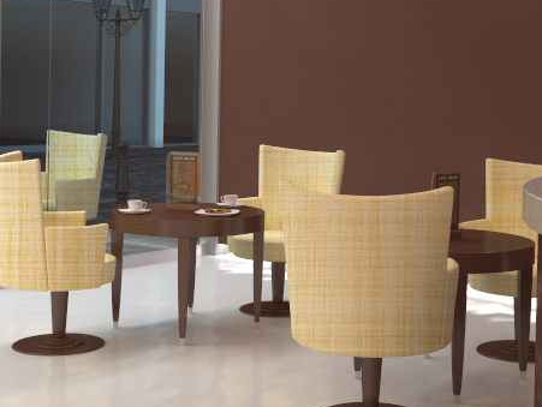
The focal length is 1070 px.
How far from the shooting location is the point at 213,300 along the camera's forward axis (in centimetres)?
707

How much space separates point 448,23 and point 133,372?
3445 millimetres

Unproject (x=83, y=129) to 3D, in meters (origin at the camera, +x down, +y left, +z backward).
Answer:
(-0.55, 1.36, -7.83)

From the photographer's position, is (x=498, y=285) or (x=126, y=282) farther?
(x=126, y=282)

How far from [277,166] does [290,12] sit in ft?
5.72

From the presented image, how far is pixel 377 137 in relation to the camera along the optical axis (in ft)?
25.6

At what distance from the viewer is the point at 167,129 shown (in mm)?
8487

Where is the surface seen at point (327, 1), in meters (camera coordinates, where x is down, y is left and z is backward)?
(-1.54, -0.43, -8.02)

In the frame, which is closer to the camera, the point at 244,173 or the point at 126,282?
the point at 126,282

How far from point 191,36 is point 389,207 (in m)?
4.85

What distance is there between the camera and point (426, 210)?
4.11 metres

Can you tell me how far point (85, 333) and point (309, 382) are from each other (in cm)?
157

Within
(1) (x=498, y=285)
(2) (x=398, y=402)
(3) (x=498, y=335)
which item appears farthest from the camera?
(3) (x=498, y=335)

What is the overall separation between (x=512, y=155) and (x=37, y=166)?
3.22 meters

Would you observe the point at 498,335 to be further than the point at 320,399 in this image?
Yes

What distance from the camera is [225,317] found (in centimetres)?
656

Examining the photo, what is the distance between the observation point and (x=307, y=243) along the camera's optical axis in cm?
424

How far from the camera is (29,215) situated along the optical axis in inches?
214

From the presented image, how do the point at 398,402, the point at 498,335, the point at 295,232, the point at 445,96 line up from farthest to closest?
the point at 445,96 → the point at 498,335 → the point at 398,402 → the point at 295,232

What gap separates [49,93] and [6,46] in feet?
1.58

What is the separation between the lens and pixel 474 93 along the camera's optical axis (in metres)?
7.21

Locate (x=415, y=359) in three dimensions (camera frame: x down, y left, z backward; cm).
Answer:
(81, -75, -558)

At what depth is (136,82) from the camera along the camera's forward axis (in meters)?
8.19
